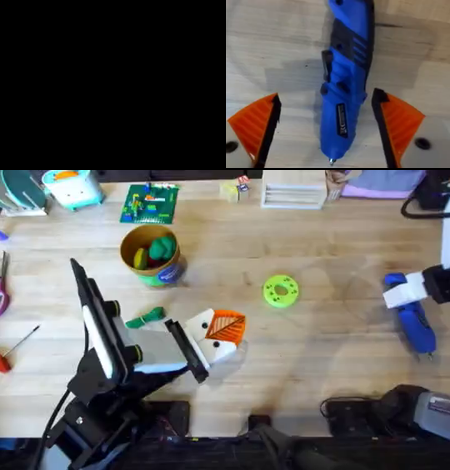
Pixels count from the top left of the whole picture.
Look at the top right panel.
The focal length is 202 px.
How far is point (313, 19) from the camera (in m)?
0.221
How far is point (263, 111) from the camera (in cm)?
17.5
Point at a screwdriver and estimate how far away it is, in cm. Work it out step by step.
Location: (346, 77)
Edge pixels: (324, 80), (365, 84)
Size in the image = √((365 − 324)² + (84 − 80)²) = 41 px
Physical size ≈ 4.6 cm
Depth = focal length × physical size ÷ size in the image = 202 × 4.6 ÷ 41 = 22.7 cm
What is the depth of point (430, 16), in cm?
22.9
